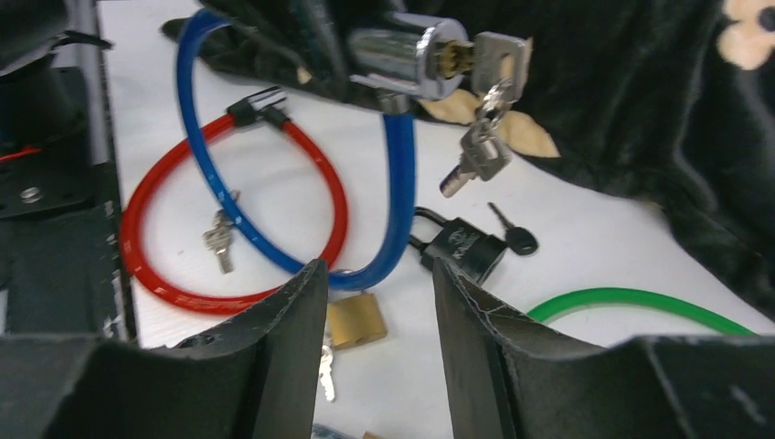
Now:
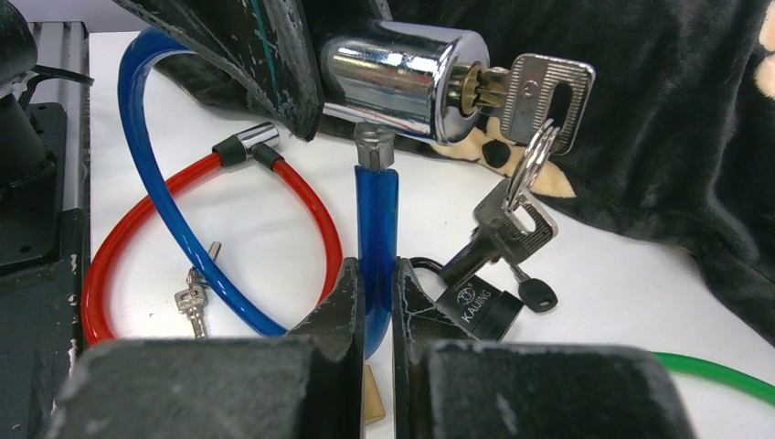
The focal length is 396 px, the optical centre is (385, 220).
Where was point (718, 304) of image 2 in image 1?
[682, 251]
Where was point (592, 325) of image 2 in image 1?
[568, 266]
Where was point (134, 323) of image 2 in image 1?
[168, 258]
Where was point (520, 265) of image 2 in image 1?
[507, 215]
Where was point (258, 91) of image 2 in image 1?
moved
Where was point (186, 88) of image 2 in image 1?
[200, 54]
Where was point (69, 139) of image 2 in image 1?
[90, 101]
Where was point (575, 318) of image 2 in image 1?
[554, 261]
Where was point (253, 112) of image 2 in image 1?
[260, 77]
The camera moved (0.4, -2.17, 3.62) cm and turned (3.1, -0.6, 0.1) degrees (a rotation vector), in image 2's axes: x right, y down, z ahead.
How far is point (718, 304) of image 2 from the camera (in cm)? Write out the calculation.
Match in image 1: (682, 251)
Lens distortion: small
With the camera's turn undone = (682, 251) rotated by (-3.1, 0.6, -0.1) degrees = (690, 272)
Disparity in y = 272 − 304 = -32 px
Pixels from centre = 272 − 220 = 52 px
Depth = (focal length × move down − pixels from centre × move ahead) ÷ disparity = (396 × (-2.17) − 52 × 3.62) ÷ (-32) = (-859.32 − 188.24) ÷ (-32) = -1047.56 ÷ (-32) = 32.7 cm
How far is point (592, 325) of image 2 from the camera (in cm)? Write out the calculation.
Match in image 1: (568, 266)
Lens distortion: small
With the camera's turn undone = (568, 266) rotated by (-3.1, 0.6, -0.1) degrees = (575, 288)
Disparity in y = 288 − 325 = -37 px
Pixels from centre = 288 − 220 = 68 px
Depth = (focal length × move down − pixels from centre × move ahead) ÷ disparity = (396 × (-2.17) − 68 × 3.62) ÷ (-37) = (-859.32 − 246.16) ÷ (-37) = -1105.48 ÷ (-37) = 29.9 cm
